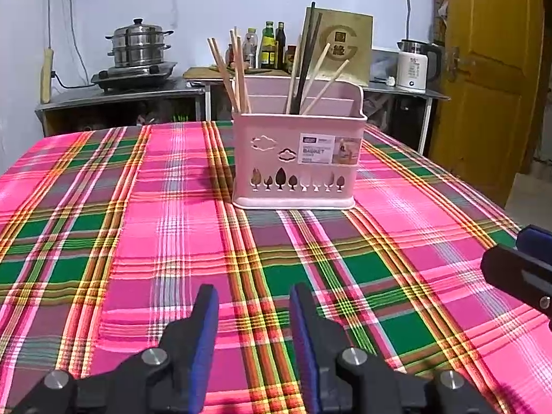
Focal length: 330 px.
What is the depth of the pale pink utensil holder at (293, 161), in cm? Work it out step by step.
Physical size ≈ 13.7 cm
Opposite edges: (234, 141), (360, 144)
Size in pixels = √((360 − 234)² + (144 − 141)²) = 126 px
Depth = focal length × physical size / size in pixels = 330 × 13.7 / 126 = 35.9 cm
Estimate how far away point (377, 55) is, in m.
1.384
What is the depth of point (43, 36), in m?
1.039
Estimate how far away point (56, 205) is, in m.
0.366
